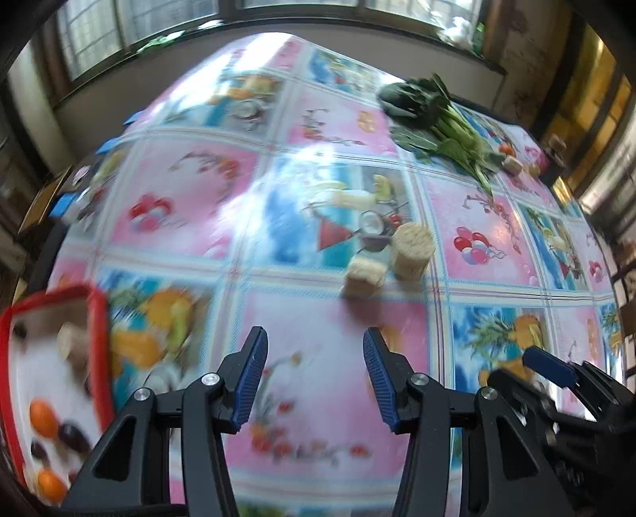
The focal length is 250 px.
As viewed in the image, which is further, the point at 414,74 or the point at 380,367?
the point at 414,74

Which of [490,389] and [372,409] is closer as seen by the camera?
[490,389]

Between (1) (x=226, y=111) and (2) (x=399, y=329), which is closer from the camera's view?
(2) (x=399, y=329)

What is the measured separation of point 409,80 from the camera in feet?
0.994

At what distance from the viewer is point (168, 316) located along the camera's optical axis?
0.152 metres

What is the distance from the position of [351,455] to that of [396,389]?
8.3cm

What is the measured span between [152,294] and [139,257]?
40mm

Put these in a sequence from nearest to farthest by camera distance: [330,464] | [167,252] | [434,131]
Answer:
[330,464]
[167,252]
[434,131]

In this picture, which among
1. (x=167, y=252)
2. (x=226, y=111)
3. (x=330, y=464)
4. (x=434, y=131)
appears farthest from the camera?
(x=434, y=131)

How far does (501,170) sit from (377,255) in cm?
27.4

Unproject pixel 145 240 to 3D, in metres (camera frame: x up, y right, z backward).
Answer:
(0.025, -0.148, -0.176)

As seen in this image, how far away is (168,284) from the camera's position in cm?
16.3

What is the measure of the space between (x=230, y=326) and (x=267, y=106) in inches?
9.65

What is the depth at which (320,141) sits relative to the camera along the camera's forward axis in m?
0.243

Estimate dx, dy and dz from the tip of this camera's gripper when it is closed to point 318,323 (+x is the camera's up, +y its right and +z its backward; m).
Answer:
(0.000, 0.002, -0.024)

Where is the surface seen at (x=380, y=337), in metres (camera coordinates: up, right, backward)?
(-0.031, 0.029, -0.104)

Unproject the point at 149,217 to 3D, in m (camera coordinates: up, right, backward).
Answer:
(0.046, -0.150, -0.181)

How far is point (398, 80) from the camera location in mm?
343

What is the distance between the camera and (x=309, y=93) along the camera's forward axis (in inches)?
10.50

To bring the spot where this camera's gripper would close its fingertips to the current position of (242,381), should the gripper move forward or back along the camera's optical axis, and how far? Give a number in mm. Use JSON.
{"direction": "back", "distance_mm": 54}

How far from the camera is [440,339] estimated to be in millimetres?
150

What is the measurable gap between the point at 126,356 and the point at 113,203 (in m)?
0.147

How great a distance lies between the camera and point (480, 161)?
0.253m

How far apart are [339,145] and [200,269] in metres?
0.190

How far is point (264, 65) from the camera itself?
254 mm

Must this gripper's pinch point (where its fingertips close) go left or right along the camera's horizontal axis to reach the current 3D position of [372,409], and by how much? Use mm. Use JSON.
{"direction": "right", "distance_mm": 35}

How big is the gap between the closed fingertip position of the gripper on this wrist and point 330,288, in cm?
4.3
